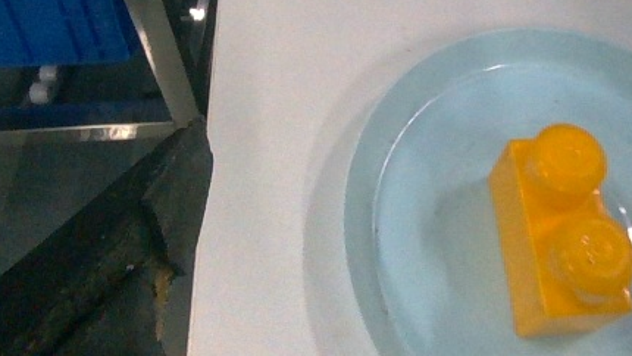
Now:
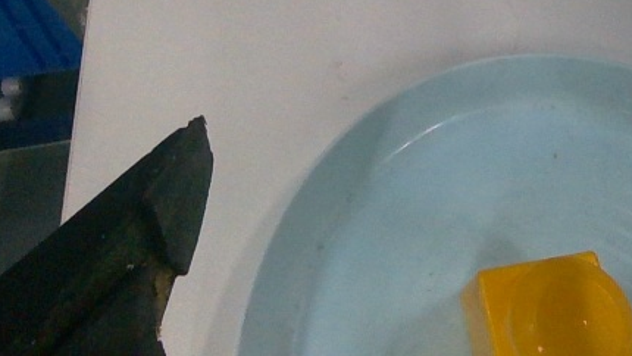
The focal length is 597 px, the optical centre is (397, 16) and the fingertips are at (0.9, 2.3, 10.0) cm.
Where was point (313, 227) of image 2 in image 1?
[388, 129]
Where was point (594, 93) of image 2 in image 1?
[588, 61]
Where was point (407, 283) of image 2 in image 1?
[452, 169]
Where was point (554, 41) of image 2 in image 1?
[559, 27]
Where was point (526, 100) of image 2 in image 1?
[538, 61]
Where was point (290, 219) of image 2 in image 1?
[376, 119]
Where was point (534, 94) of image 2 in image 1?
[544, 58]
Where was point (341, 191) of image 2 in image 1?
[407, 108]
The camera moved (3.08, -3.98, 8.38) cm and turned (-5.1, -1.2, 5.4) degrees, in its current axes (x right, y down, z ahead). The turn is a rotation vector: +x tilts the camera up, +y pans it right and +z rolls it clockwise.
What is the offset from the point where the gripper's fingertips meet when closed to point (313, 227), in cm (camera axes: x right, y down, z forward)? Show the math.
Match in image 1: (388, 129)
Lens distortion: small
Without the rotation = (388, 129) rotated by (5.1, 1.2, -5.4) degrees = (409, 75)
Parallax in y = 75 − 227 = -152 px
Pixels from centre = 75 − 16 = 59 px
Depth = (focal length × move down − pixels from centre × move ahead) / parallax = (597 × (-3.98) − 59 × 8.38) / (-152) = (-2376.06 − 494.42) / (-152) = -2870.48 / (-152) = 18.9 cm
Right of the camera = (x − centre x) × depth / focal length = (313 − 397) × 18.9 / 597 = -2.7 cm
Down from the camera = (y − centre y) × depth / focal length = (227 − 16) × 18.9 / 597 = 6.7 cm
Offset = (right, down, depth) − fingertips = (-2.7, 6.7, 18.9) − (0.9, 2.3, 10.0) = (-3.6, 4.4, 8.9) cm
Would closing now pinch that exact spot? no
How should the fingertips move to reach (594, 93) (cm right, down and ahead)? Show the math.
Match in image 1: (588, 61)
Lens distortion: small
Without the rotation = (588, 61) rotated by (5.1, 1.2, -5.4) degrees = (602, -11)
Parallax in y = -11 − 93 = -104 px
Pixels from centre = -11 − 16 = -27 px
Depth = (focal length × move down − pixels from centre × move ahead) / parallax = (597 × (-3.98) − (-27) × 8.38) / (-104) = (-2376.06 − (-226.26)) / (-104) = -2149.8 / (-104) = 20.7 cm
Right of the camera = (x − centre x) × depth / focal length = (594 − 397) × 20.7 / 597 = 6.8 cm
Down from the camera = (y − centre y) × depth / focal length = (93 − 16) × 20.7 / 597 = 2.7 cm
Offset = (right, down, depth) − fingertips = (6.8, 2.7, 20.7) − (0.9, 2.3, 10.0) = (5.9, 0.4, 10.7) cm
Would closing now pinch that exact spot? no
